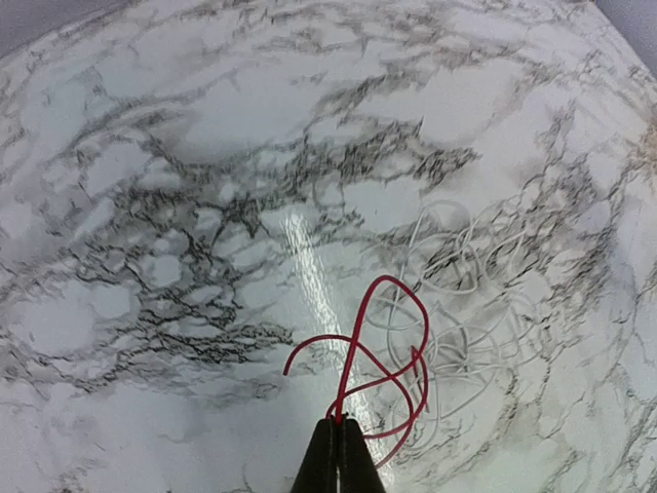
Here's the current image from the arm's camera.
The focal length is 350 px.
- What's the camera's distance to the spot at pixel (586, 328) in centimeters? Leave out the unit.
= 23.4
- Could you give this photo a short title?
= Gripper over tangled strands on marble
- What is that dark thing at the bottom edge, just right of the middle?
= It's the tip of a black gripper, with its fingers closed around a red strand.
- what is distance of the spot at pixel (137, 224) to the camera
[centimeters] Leave out the unit.
= 21.3
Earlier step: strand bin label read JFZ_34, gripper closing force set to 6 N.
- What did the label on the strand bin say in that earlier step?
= JFZ_34
- How far into the scene is the desk at (155, 154), counting from the camera in centimeters? Leave out the unit.
= 22.9
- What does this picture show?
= A dark gripper at the bottom edge holds a looping red strand above a marble-patterned surface, with a loose tangle of thin white strands beside it.
